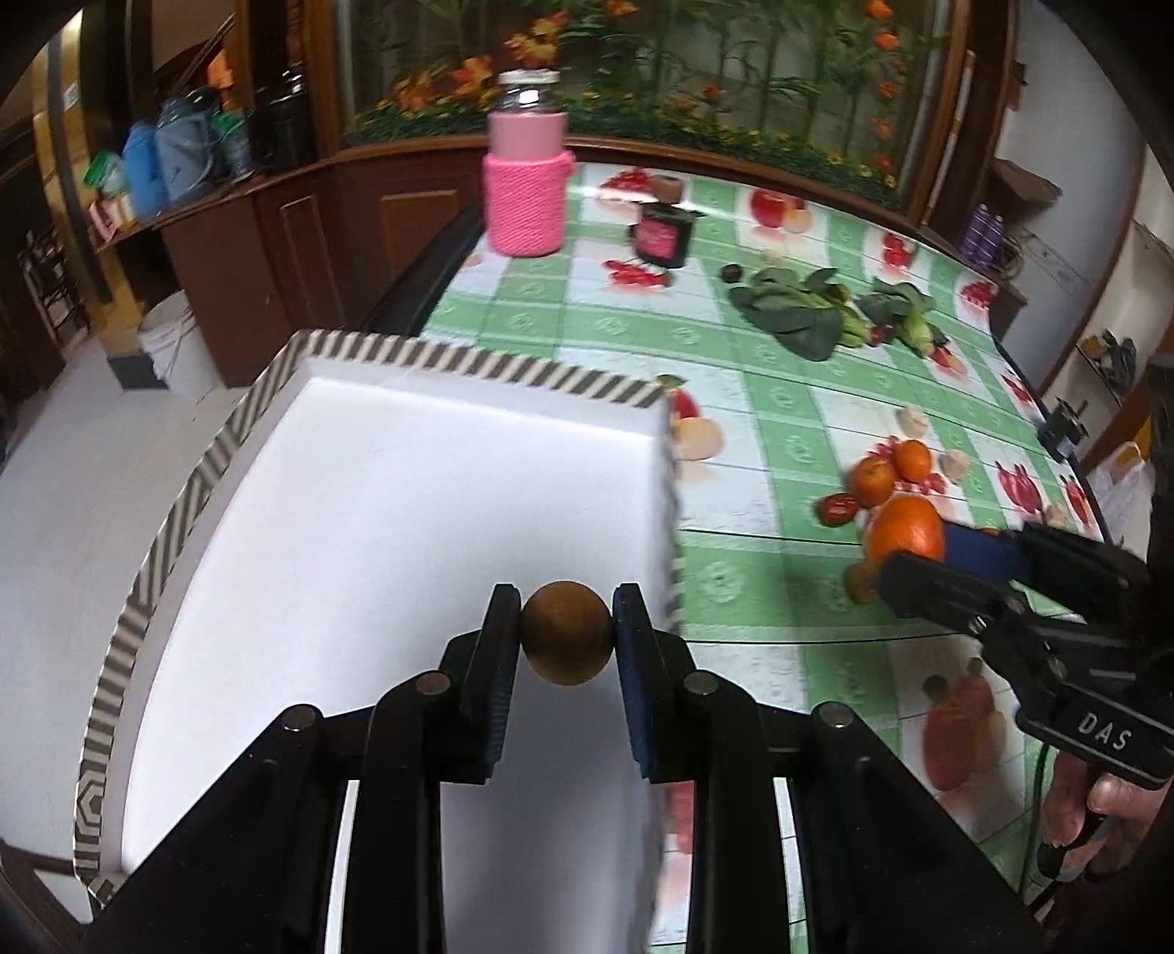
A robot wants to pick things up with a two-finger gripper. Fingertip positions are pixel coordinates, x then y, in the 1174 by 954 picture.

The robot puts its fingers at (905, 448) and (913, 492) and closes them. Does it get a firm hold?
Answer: Yes

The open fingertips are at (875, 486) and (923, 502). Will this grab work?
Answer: No

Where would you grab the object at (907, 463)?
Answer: [[887, 460], [930, 476]]

